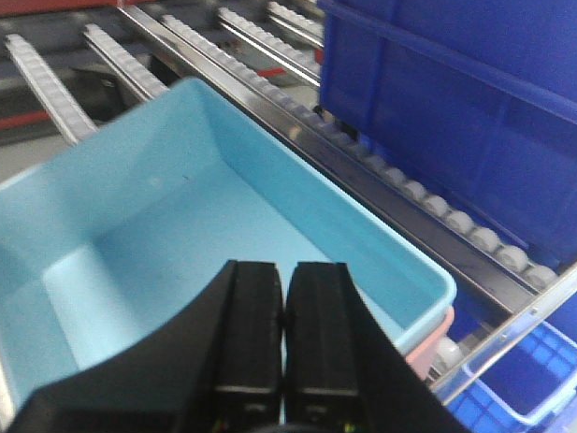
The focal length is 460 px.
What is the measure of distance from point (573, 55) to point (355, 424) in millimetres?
435

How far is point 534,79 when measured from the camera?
43.0 centimetres

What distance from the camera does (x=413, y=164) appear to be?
0.604 meters

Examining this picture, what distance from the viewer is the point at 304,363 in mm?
81

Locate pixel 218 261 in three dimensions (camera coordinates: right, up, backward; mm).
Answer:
(-66, -42, -434)

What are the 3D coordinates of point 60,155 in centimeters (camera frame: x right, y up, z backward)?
(-20.7, 5.5, -41.2)

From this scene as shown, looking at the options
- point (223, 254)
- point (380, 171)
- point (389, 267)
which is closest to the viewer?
point (389, 267)

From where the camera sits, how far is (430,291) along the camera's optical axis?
1.087 feet

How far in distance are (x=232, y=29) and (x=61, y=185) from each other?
2.839 feet

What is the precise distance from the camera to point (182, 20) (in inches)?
44.01

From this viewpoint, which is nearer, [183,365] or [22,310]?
[183,365]

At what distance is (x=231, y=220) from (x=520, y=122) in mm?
303

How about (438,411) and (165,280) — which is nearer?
(438,411)

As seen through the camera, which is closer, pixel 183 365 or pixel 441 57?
pixel 183 365

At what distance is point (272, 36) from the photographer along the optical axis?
1.061m

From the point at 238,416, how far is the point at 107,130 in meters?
0.367

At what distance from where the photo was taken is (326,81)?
0.676 meters

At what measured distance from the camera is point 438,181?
58.4 centimetres

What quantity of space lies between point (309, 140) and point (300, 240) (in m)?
0.245

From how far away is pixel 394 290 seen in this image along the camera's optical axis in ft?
1.214

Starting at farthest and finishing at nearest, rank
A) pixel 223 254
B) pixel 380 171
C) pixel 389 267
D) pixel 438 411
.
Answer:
1. pixel 380 171
2. pixel 223 254
3. pixel 389 267
4. pixel 438 411

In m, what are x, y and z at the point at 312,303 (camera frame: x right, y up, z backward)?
(0.005, -0.018, -0.098)

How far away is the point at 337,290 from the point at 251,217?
332 millimetres
